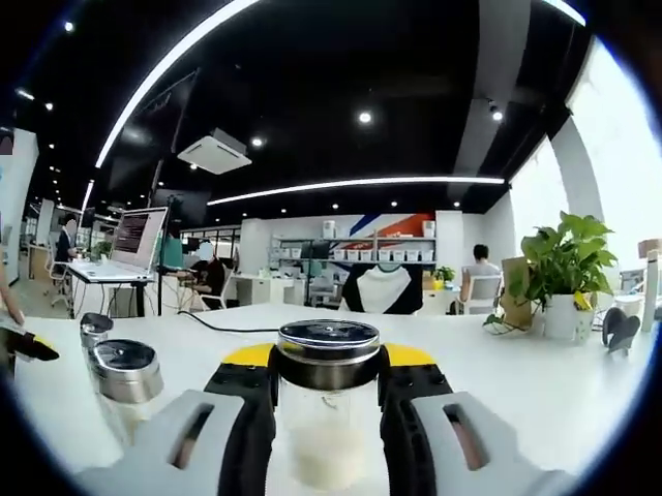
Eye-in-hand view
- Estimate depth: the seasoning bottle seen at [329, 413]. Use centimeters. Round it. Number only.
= 8
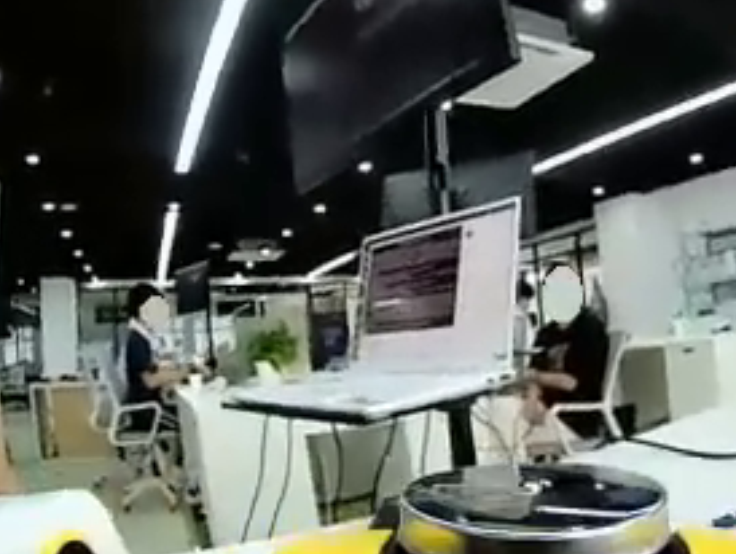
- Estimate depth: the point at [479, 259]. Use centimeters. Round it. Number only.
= 79
